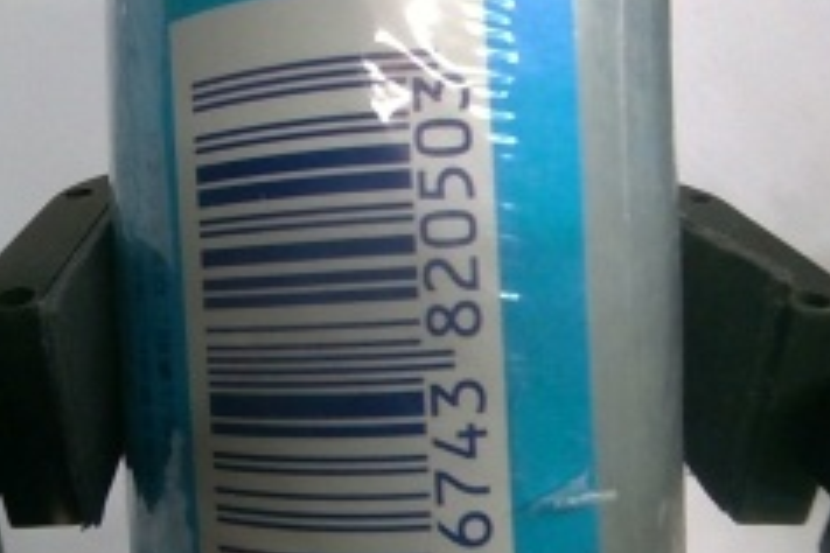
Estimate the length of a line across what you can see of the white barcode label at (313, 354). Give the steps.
Real size ~ 2.9 cm
Edges: (192, 362), (499, 344)
Size in pixels = sqrt((499 - 192)**2 + (362 - 344)**2) = 308 px
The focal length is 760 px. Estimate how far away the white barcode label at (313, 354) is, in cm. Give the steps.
Depth = focal length * real size / size in pixels = 760 * 2.9 / 308 = 7.2 cm
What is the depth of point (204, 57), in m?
0.072
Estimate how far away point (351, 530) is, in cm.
6.9
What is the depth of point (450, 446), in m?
0.068
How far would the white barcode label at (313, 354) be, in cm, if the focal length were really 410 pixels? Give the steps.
Depth = focal length * real size / size in pixels = 410 * 2.9 / 308 = 3.9 cm
